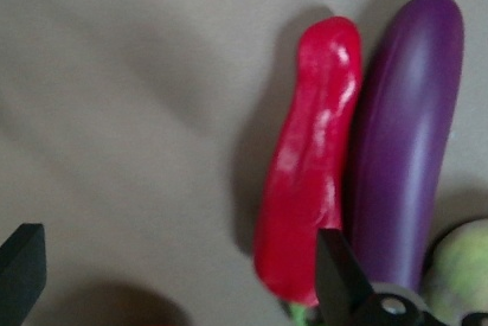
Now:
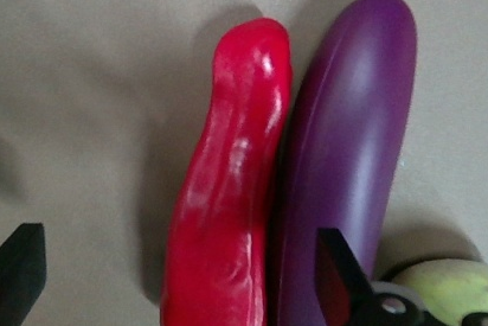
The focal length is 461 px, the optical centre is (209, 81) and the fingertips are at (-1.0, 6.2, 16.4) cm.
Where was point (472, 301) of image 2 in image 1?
out of view
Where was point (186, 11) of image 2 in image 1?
[272, 12]
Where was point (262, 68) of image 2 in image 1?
[338, 57]
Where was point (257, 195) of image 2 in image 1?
[336, 156]
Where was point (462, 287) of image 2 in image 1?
out of view
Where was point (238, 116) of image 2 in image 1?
[320, 96]
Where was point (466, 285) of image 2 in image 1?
out of view
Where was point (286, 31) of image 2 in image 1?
[356, 27]
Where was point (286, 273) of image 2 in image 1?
[359, 222]
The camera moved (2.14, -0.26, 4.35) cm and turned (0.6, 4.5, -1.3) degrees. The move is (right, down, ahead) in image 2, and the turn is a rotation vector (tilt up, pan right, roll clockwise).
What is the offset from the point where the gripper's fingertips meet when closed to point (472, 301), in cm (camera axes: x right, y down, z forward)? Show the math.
Same point in image 1: out of view, so can't triangulate
Depth ≈ 18.1 cm
Right of the camera ≈ 10.4 cm
Down from the camera ≈ 8.8 cm
From the fingertips = (right, down, depth) - fingertips = (10.4, 8.8, 18.1) - (-1.0, 6.2, 16.4) = (11.4, 2.6, 1.7) cm
Is that point where the fingertips would close? no
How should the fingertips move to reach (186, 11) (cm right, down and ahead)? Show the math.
Same point in image 1: (272, 12)
Lens distortion: small
With the camera's turn undone = (272, 12) rotated by (-0.6, -4.5, 1.3) degrees = (237, 18)
Shift in x = 237 - 186 = 51 px
Pixels from centre = 237 - 209 = 28 px
Depth = (focal length × move right - pixels from centre × move ahead) / shift = (461 × 2.14 - 28 × 4.35) / 51 = (986.54 - 121.8) / 51 = 864.74 / 51 = 17.0 cm
Right of the camera = (x - centre x) × depth / focal length = (186 - 209) × 17.0 / 461 = -0.8 cm
Down from the camera = (y - centre y) × depth / focal length = (11 - 81) × 17.0 / 461 = -2.6 cm
From the fingertips = (right, down, depth) - fingertips = (-0.8, -2.6, 17.0) - (-1.0, 6.2, 16.4) = (0.2, -8.8, 0.6) cm
Is that point where the fingertips would close? no
